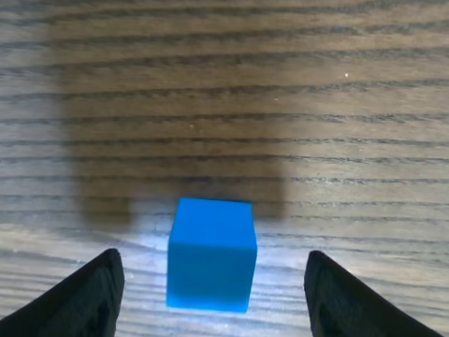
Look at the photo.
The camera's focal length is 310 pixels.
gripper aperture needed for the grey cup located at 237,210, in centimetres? No grey cup in this image
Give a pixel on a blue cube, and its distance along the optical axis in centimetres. 211,253, 9.1 centimeters
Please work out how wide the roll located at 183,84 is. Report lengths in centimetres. Roll not visible
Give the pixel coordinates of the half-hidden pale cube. No half-hidden pale cube visible
